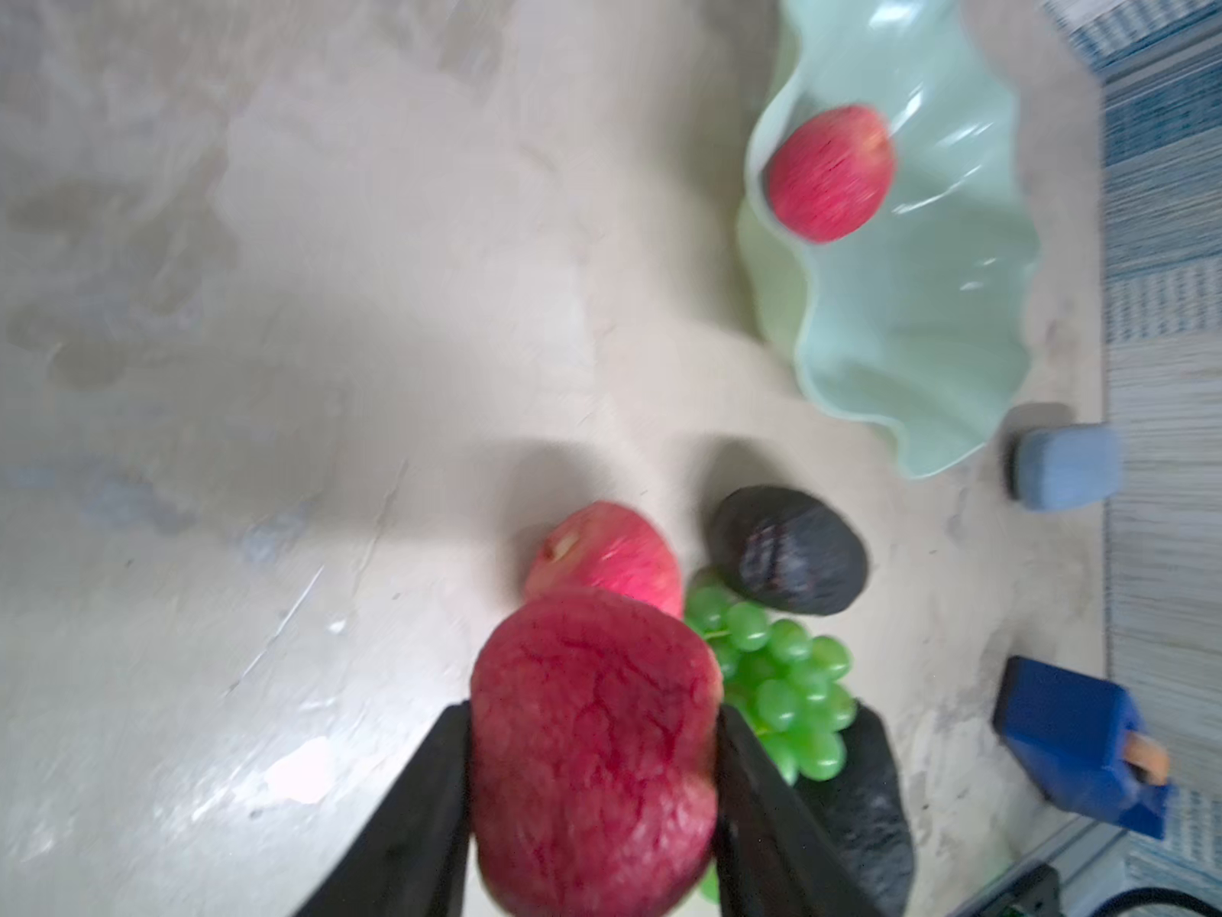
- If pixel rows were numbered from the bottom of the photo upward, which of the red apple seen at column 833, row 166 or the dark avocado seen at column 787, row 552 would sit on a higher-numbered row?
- the red apple
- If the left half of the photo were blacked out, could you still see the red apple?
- yes
